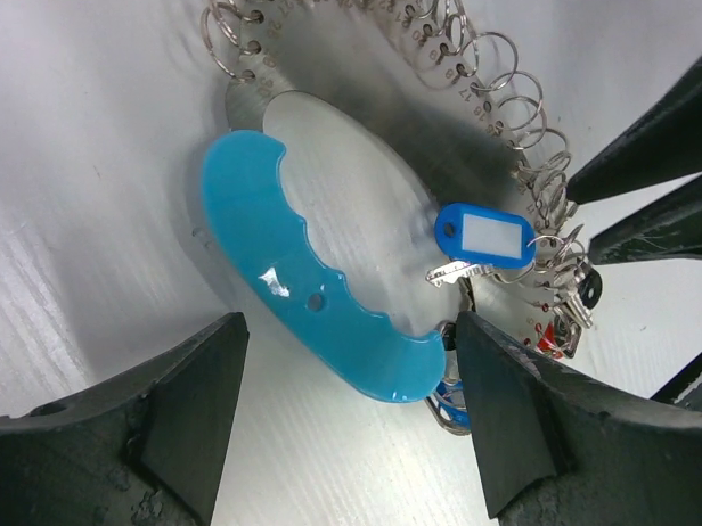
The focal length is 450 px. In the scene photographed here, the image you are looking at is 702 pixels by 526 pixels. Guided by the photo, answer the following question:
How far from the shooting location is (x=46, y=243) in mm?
127

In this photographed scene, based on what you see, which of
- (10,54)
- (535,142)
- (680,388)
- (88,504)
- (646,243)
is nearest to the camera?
(88,504)

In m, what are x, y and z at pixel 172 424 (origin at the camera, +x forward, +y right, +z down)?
(0.089, -0.036, 0.032)

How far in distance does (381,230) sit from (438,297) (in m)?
0.04

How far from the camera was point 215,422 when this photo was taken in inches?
4.55

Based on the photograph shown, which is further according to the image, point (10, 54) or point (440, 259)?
point (440, 259)

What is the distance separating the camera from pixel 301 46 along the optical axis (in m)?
0.15

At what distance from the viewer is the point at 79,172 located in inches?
5.06

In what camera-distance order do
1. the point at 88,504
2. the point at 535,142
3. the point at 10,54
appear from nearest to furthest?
1. the point at 88,504
2. the point at 10,54
3. the point at 535,142

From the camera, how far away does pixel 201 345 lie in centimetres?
11.1

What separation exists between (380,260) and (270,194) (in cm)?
5.3

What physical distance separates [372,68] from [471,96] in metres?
0.04

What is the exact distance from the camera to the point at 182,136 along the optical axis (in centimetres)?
13.9

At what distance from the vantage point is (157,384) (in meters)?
0.09

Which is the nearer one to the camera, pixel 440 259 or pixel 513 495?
pixel 513 495

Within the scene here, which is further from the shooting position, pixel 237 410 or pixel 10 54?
pixel 237 410

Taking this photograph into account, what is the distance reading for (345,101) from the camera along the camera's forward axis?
0.522ft

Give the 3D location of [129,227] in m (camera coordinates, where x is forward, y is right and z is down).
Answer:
(0.135, -0.067, -0.011)

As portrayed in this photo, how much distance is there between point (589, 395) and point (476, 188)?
0.395 feet

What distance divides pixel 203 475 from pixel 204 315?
55 millimetres

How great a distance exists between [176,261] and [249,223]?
0.03 meters

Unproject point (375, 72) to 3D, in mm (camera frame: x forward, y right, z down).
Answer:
(163, 9, -70)

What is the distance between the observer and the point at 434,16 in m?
0.17
